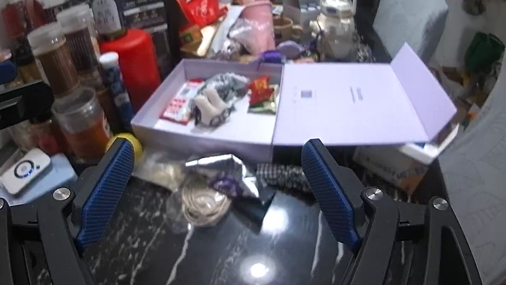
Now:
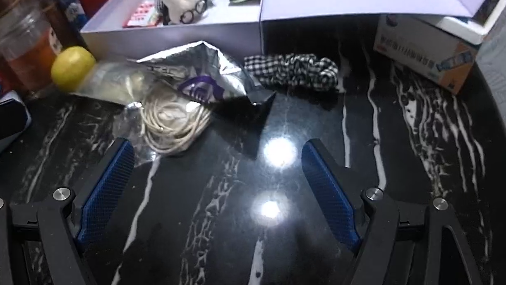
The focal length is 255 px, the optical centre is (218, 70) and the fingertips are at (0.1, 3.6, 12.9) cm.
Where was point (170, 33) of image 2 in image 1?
[206, 142]
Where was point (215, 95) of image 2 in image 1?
[237, 192]
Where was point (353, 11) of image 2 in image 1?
[339, 142]
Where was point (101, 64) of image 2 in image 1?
[150, 154]
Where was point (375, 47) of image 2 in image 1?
[353, 158]
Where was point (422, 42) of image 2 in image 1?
[388, 157]
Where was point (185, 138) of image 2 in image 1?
[213, 217]
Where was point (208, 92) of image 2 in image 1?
[232, 188]
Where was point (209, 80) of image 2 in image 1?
[233, 181]
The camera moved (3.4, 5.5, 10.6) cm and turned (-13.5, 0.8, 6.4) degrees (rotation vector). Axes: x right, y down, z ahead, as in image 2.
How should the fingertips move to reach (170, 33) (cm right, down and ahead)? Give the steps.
Match in image 1: (206, 142)
Lens distortion: too large to triangulate
Depth ≈ 25.3 cm
Right of the camera = (x - centre x) × depth / focal length = (170 - 218) × 25.3 / 255 = -4.8 cm
Down from the camera = (y - centre y) × depth / focal length = (33 - 70) × 25.3 / 255 = -3.7 cm
Offset = (right, down, depth) - fingertips = (-4.8, -3.7, 25.3) - (0.1, 3.6, 12.9) = (-4.9, -7.3, 12.4) cm
Between the fingers? no
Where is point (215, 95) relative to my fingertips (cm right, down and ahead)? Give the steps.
Match in image 1: (237, 192)
Lens distortion: too large to triangulate
Depth ≈ 21.1 cm
Right of the camera = (x - centre x) × depth / focal length = (215 - 218) × 21.1 / 255 = -0.2 cm
Down from the camera = (y - centre y) × depth / focal length = (95 - 70) × 21.1 / 255 = 2.1 cm
Offset = (right, down, depth) - fingertips = (-0.2, 2.1, 21.1) - (0.1, 3.6, 12.9) = (-0.3, -1.5, 8.2) cm
Between the fingers? no
